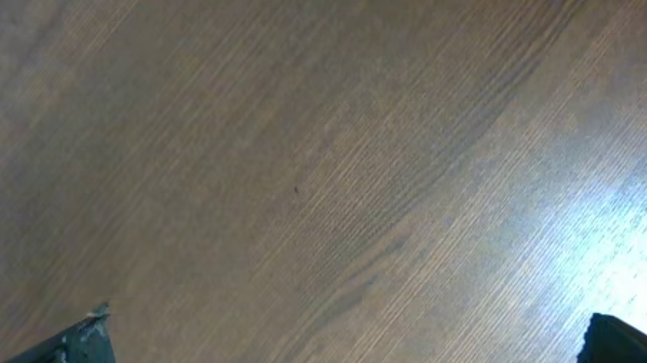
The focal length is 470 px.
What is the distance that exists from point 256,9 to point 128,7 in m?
0.10

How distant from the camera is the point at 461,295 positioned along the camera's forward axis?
33.0 cm

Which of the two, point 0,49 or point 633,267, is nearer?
point 633,267

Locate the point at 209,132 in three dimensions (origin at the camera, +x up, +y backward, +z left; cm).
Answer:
(3.7, -35.3, 8.6)

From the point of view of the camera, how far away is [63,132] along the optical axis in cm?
36.0

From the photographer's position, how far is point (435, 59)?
34.7cm

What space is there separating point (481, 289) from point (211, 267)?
0.643 feet

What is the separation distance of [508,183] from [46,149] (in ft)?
1.15

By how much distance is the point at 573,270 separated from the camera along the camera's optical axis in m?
0.33

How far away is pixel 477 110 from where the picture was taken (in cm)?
34.1

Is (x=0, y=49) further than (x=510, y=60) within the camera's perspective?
Yes

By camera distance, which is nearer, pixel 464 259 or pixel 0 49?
pixel 464 259

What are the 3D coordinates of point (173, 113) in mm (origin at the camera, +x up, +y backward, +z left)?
(52, -356, 114)

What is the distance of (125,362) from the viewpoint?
1.120 feet

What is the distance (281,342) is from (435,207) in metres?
0.15

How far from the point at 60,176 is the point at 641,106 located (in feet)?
1.44

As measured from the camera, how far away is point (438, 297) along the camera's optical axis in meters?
0.33

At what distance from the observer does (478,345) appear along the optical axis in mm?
326

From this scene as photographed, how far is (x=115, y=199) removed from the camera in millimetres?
353

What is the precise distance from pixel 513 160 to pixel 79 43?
345 mm

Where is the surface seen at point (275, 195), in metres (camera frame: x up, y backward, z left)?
(-0.010, -0.345, 0.035)
